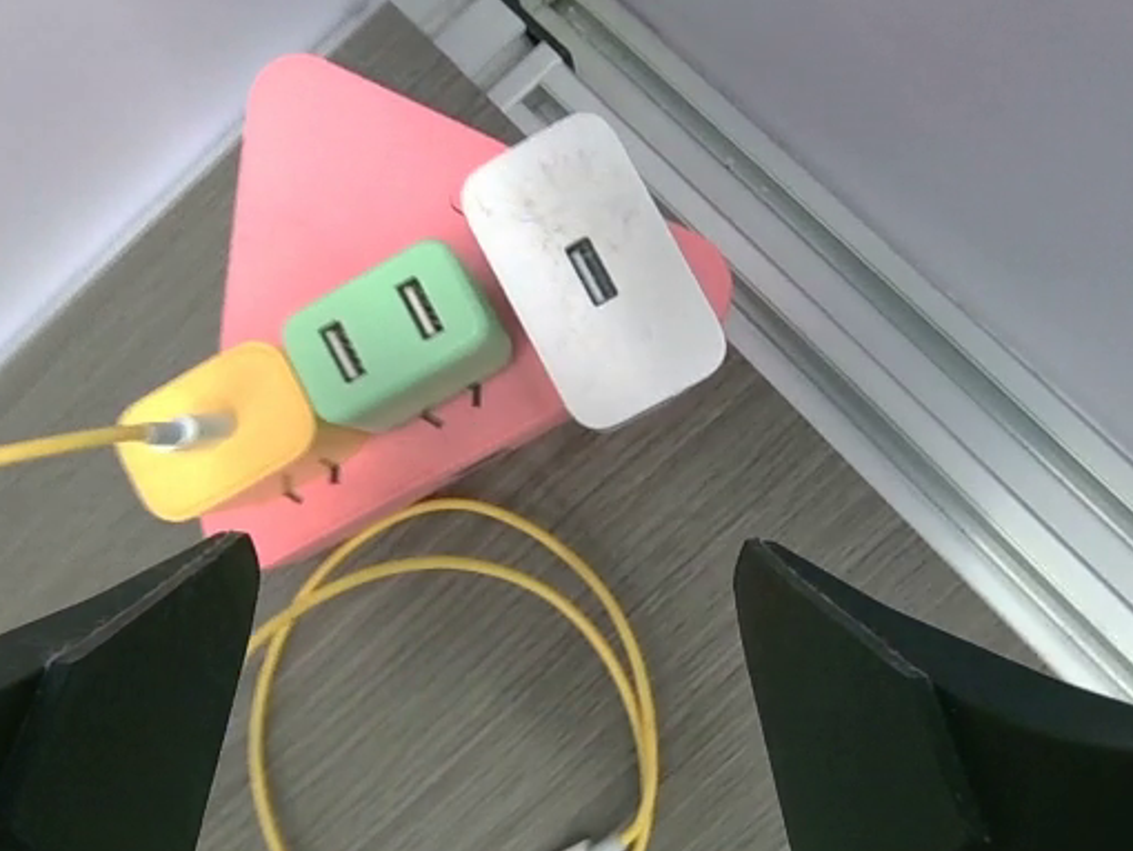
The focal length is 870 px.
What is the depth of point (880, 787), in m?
0.092
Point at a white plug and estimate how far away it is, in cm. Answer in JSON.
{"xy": [596, 278], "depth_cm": 15.9}
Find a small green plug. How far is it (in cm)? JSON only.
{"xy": [407, 334], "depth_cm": 17.2}
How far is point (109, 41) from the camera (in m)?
0.245
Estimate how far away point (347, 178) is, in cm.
21.9
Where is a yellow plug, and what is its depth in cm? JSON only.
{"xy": [269, 445], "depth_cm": 18.0}
